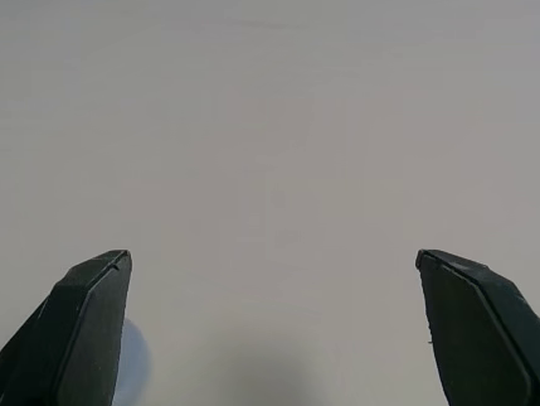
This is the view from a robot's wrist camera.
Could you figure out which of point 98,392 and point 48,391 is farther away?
point 98,392

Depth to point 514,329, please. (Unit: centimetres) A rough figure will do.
9cm

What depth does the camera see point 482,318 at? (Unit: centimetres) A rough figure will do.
10cm

